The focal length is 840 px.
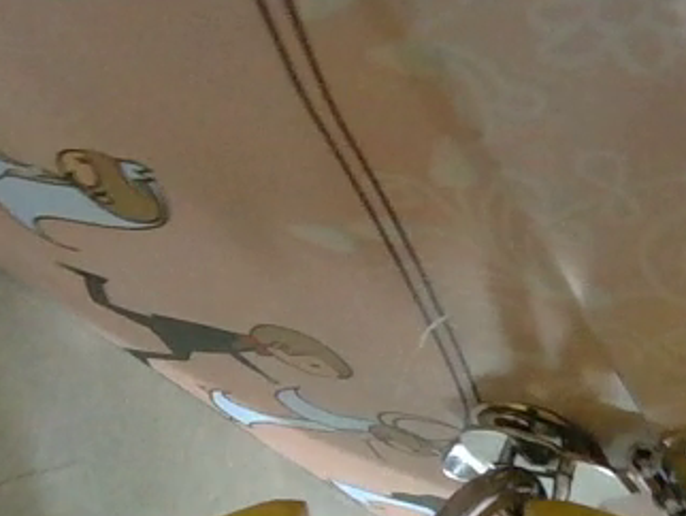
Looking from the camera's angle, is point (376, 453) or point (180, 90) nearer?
point (180, 90)

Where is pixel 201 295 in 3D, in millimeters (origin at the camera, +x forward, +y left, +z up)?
(96, 16, -4)

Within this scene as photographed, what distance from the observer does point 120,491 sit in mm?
116

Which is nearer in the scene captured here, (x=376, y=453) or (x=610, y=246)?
(x=610, y=246)

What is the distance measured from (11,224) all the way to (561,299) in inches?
2.32

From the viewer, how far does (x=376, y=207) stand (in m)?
0.071

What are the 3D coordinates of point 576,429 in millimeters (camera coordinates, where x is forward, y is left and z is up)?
(92, -26, -19)

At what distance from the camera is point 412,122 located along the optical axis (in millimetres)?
60

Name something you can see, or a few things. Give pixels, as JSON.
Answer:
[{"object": "small key ring", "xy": [531, 438]}]

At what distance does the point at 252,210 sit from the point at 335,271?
11 mm

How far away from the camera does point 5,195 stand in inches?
3.44

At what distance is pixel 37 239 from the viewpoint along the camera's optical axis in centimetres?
9.5

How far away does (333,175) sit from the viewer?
0.227ft

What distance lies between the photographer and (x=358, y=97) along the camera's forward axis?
0.197 ft

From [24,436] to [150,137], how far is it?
0.051 meters

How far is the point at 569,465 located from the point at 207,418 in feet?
0.194

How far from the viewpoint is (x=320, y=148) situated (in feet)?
0.218

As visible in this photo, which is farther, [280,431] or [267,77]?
[280,431]
